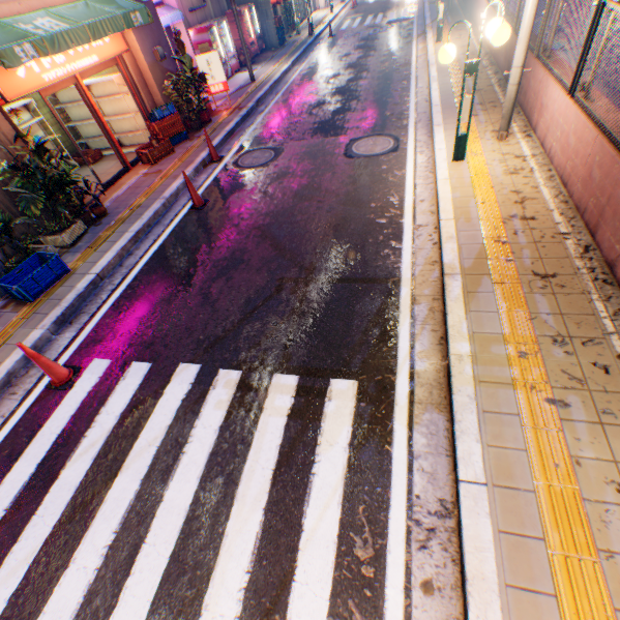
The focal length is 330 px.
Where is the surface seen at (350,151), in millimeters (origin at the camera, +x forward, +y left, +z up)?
(8619, -1050, 4081)

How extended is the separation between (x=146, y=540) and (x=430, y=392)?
3311 mm

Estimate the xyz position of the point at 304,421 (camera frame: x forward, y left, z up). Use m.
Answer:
(3.80, 0.06, -1.29)

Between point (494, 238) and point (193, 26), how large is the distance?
55.9 ft

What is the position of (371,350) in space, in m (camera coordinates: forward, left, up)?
(4.31, -0.80, -0.53)

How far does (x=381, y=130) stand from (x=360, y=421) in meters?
8.37

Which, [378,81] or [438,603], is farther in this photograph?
[378,81]

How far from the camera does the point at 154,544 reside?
3.22m

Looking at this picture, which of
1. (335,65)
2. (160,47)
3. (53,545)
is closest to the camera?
(53,545)

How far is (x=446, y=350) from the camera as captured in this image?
402 cm

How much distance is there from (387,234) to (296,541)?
4792 millimetres

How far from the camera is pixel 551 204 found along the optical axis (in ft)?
17.5

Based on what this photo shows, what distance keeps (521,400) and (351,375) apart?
180cm

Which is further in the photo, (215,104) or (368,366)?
(215,104)

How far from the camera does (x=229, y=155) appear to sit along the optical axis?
32.8 feet

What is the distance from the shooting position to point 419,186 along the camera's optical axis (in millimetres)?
6810

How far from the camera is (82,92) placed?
8.56m

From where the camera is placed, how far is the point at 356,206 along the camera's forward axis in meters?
6.76

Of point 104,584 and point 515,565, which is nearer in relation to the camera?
point 515,565

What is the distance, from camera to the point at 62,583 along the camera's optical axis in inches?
124

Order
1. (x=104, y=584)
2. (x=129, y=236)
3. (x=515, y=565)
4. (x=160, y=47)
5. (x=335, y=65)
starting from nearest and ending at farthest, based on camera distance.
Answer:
(x=515, y=565), (x=104, y=584), (x=129, y=236), (x=160, y=47), (x=335, y=65)

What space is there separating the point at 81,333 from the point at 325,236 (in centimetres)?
455

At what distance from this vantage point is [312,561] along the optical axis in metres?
2.89
